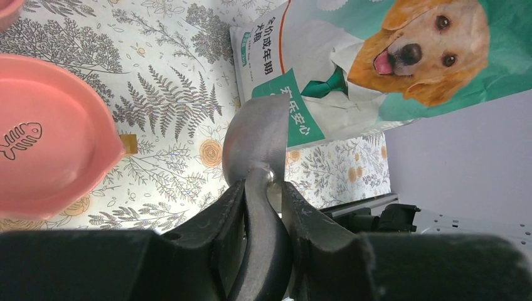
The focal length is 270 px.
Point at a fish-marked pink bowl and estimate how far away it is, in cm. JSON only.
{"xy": [51, 138], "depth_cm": 24.3}
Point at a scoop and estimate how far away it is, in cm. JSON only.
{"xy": [256, 134], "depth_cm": 15.5}
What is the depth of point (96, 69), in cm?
29.8
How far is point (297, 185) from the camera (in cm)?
51.8
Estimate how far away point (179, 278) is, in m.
0.048
